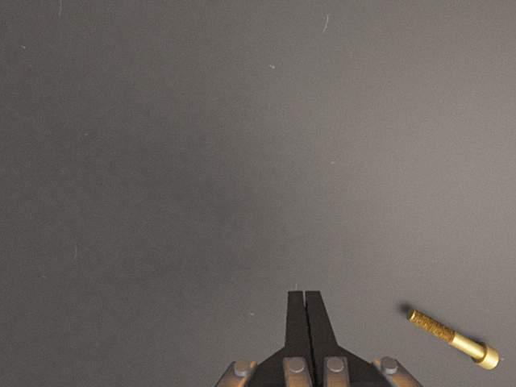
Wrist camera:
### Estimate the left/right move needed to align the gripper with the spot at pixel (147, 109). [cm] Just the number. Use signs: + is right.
-8.7

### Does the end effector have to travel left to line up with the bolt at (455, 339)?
Nope.

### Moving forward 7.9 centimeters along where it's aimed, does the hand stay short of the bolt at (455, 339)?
Nope.

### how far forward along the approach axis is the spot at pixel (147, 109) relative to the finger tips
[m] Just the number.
0.082

